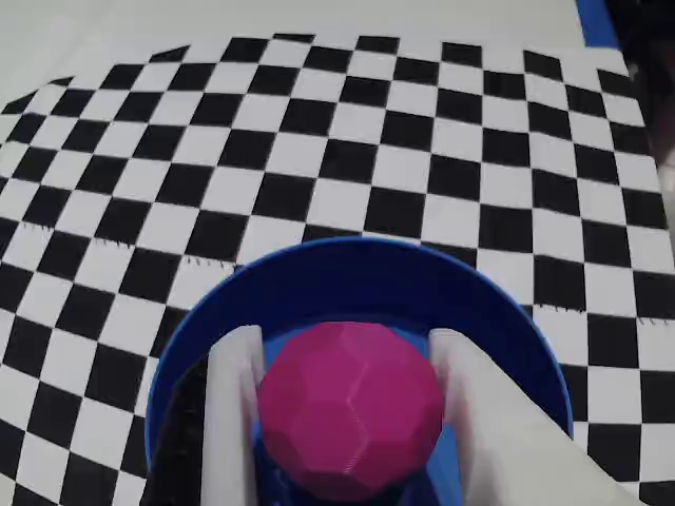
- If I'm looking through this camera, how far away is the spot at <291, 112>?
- About 23.4 centimetres.
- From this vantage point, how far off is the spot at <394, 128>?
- About 23.2 centimetres.
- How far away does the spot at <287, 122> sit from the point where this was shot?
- About 23.1 centimetres.
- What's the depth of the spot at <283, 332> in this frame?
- About 17.7 centimetres.
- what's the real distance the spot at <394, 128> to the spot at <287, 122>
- About 4.4 centimetres.
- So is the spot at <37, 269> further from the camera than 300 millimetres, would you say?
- No.
